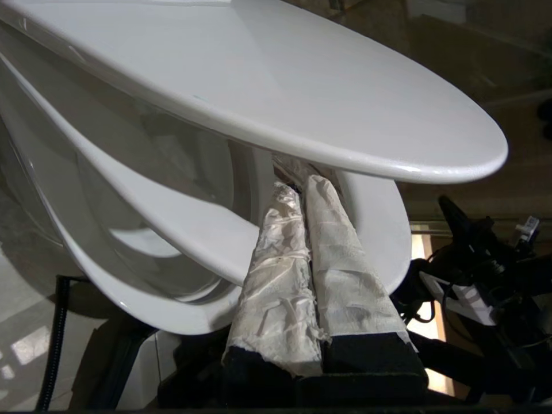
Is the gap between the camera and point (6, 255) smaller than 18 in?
nope
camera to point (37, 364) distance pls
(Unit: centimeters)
The depth is 76.2 cm.
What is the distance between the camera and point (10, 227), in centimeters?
74.8 cm or so.
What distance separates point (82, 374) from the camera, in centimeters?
It's 82.2 cm away.
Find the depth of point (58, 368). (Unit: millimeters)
Around 790 mm.
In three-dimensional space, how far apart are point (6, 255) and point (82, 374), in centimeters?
It's about 31.2 cm.
